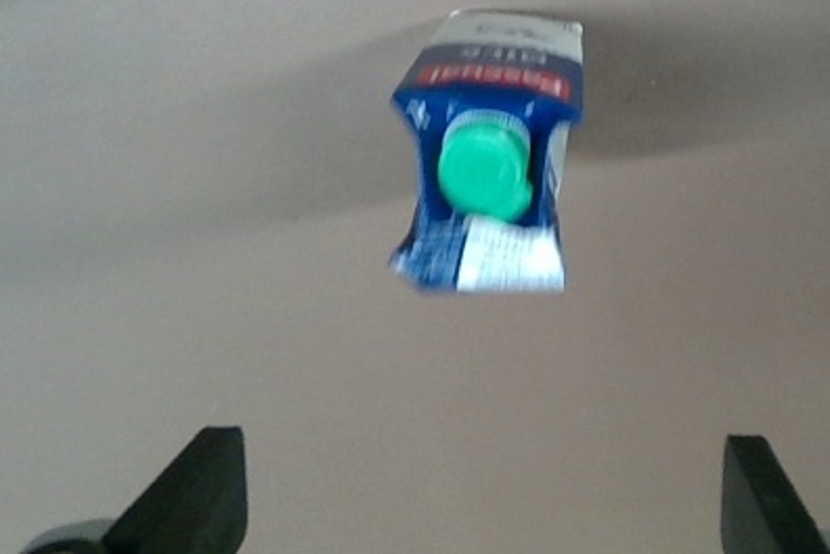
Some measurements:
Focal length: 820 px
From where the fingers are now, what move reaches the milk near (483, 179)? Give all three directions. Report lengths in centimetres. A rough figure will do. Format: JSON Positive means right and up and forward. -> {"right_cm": -1, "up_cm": 5, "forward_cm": 12}
